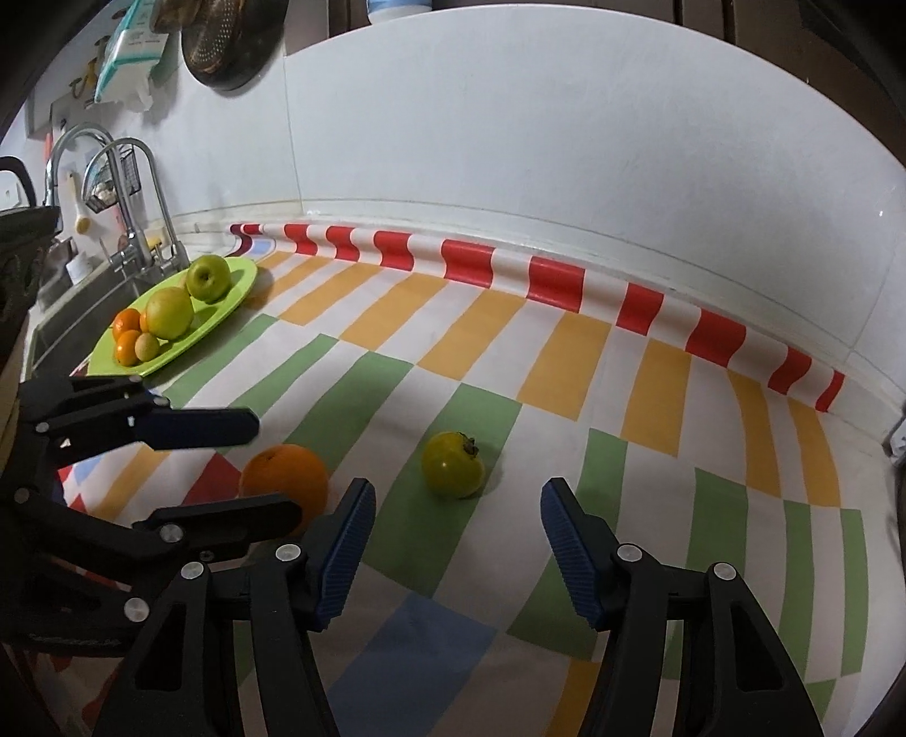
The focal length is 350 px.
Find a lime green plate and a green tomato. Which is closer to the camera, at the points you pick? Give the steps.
Lime green plate: at (218, 313), depth ≈ 24.8 cm
Green tomato: at (451, 464), depth ≈ 14.1 cm
Comparison: 14.1 < 24.8
Closer to the camera: green tomato
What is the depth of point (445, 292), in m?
0.28
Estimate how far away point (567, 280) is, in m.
0.24
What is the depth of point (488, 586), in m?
0.12
